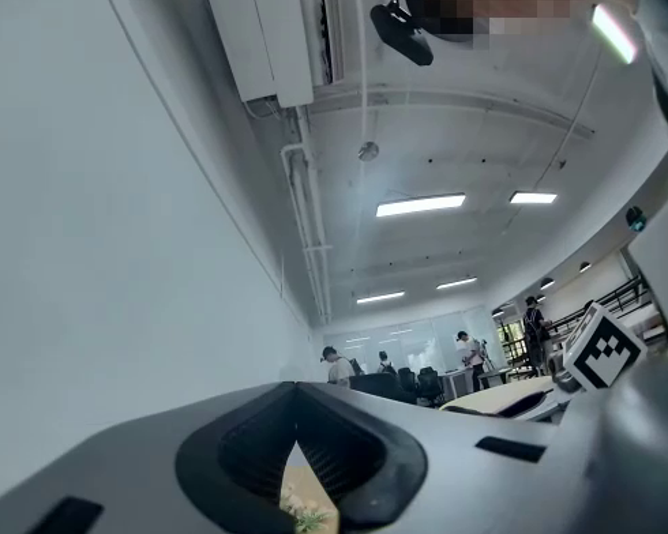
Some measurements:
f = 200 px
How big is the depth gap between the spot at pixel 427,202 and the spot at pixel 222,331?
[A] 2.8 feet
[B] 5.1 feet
[B] 5.1 feet
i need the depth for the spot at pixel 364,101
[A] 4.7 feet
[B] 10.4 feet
[A] 4.7 feet
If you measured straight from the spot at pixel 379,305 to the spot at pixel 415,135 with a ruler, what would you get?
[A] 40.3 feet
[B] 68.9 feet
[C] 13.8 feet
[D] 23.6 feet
[C] 13.8 feet
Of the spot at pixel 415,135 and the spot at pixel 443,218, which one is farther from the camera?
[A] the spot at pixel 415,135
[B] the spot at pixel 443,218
[B] the spot at pixel 443,218
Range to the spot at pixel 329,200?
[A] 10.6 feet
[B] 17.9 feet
[A] 10.6 feet
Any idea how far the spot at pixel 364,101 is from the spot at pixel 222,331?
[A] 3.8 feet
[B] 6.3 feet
[B] 6.3 feet
